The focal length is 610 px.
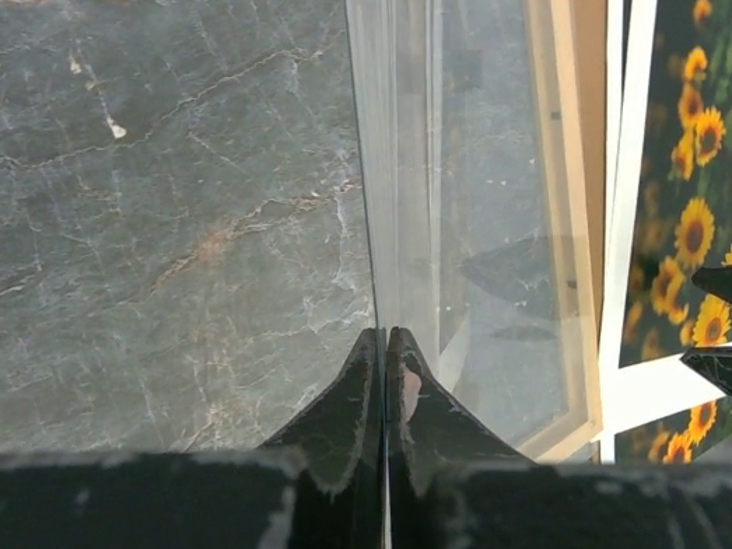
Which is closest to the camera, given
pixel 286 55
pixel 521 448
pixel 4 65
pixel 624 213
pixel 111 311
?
pixel 4 65

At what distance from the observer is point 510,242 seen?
0.346m

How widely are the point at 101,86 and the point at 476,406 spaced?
0.249 metres

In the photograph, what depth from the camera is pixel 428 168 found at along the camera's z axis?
1.003 ft

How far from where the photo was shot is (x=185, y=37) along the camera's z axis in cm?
23.2

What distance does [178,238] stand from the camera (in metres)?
0.242

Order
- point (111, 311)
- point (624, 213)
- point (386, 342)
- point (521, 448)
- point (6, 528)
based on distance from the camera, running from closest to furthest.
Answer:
point (6, 528), point (386, 342), point (111, 311), point (521, 448), point (624, 213)

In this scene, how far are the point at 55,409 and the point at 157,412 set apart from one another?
0.122 feet

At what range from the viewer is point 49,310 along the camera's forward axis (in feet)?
0.725

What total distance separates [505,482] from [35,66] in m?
0.226

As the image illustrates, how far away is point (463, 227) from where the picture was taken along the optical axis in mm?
325

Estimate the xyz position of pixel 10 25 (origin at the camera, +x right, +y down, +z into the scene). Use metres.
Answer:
(-0.116, -0.082, 0.202)

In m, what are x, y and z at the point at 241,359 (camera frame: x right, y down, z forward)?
(-0.053, 0.037, 0.265)

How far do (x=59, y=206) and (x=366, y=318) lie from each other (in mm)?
143

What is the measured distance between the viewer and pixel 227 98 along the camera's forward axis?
24.4 cm

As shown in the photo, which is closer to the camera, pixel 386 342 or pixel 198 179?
pixel 386 342

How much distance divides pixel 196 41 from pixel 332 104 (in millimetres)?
63

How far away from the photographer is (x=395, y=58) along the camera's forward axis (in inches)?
11.24

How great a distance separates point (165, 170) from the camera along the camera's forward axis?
23.6 cm

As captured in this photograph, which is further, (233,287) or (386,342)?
(233,287)

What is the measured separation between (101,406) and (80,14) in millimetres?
143

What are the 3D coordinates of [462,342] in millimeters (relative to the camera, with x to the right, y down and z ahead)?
(54, 38, 336)

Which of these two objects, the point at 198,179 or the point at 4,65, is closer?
the point at 4,65
